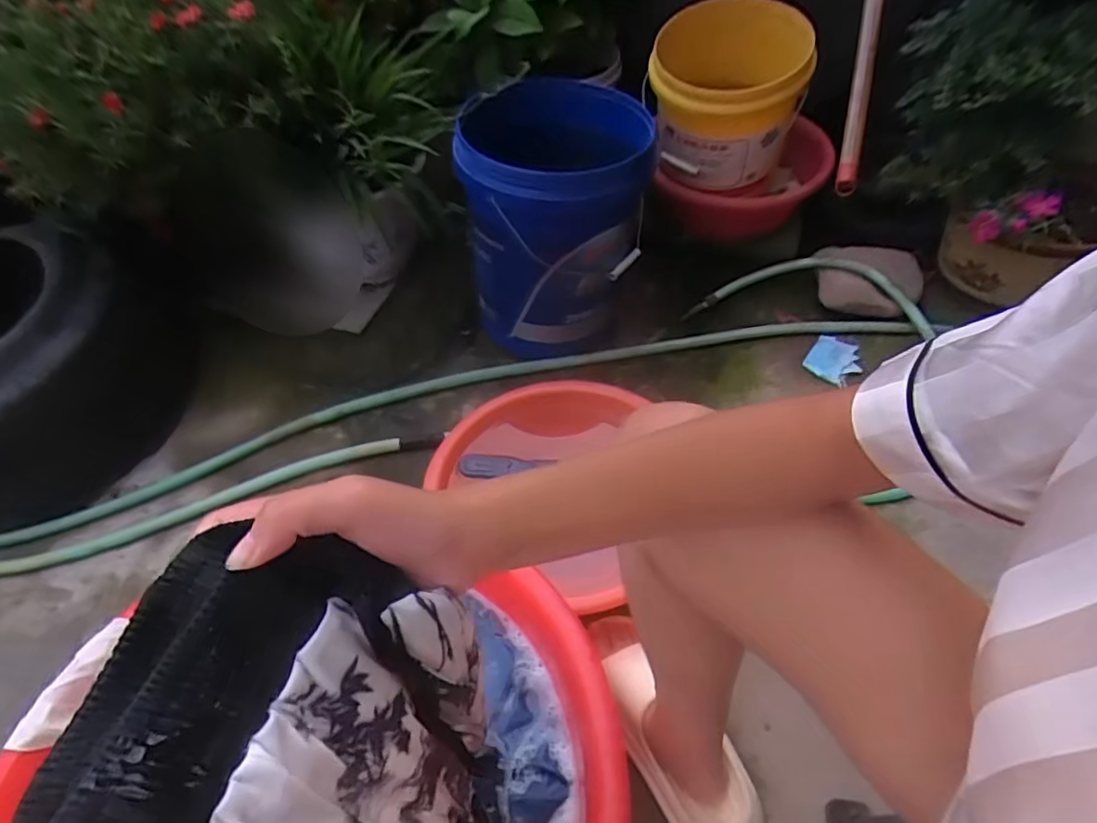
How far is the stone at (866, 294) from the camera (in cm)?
110.5
